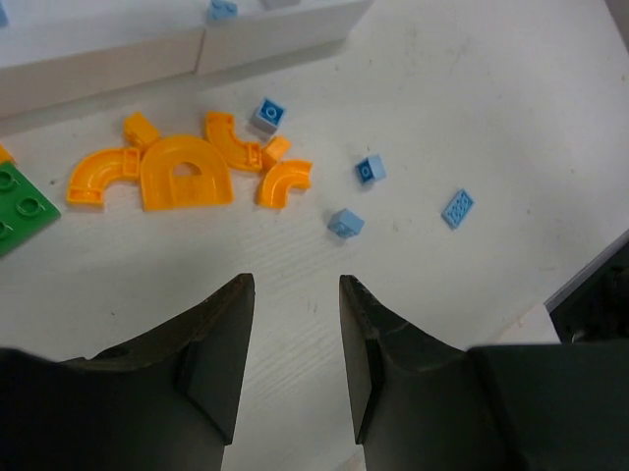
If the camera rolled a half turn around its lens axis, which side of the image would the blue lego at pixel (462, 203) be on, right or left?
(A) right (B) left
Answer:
(B) left
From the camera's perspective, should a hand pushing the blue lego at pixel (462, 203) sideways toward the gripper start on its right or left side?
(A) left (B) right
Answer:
(B) right
